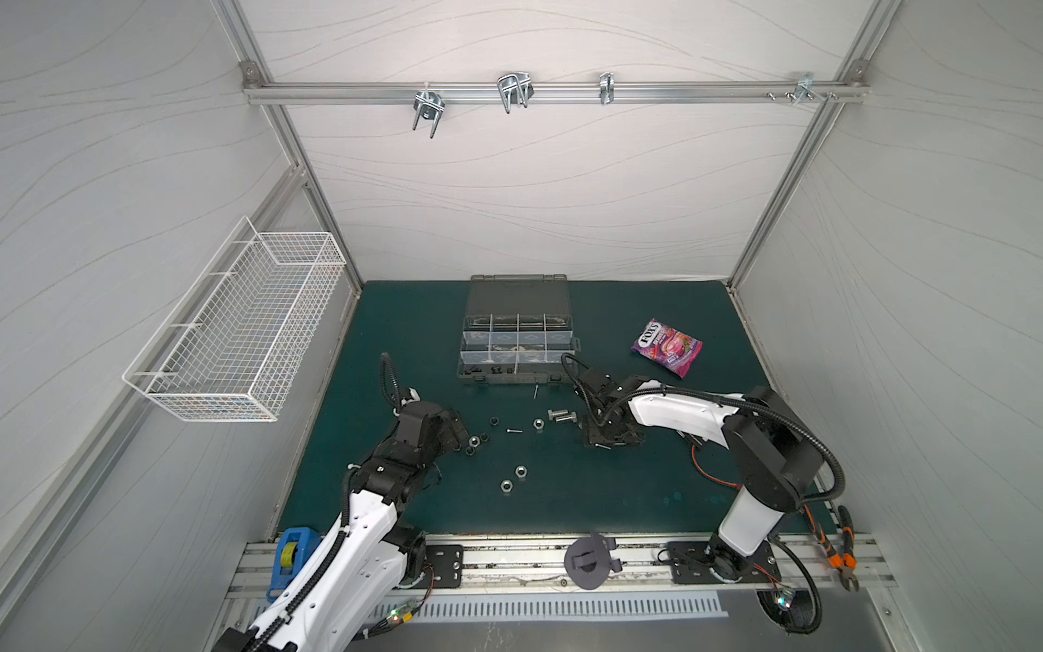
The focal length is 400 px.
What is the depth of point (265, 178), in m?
0.855
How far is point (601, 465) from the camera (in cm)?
89.0
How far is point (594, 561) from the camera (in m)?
0.728
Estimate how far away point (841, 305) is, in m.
0.856
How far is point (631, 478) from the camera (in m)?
0.868
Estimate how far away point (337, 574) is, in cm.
46.4
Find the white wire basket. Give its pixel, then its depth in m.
(237, 346), 0.699 m
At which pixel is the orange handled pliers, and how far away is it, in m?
(849, 557), 0.756 m
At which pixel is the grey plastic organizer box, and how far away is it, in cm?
(515, 328), 107.2 cm
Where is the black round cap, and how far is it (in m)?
(589, 562), 0.737 m
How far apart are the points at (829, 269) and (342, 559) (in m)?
1.065
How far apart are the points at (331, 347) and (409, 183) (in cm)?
51.5
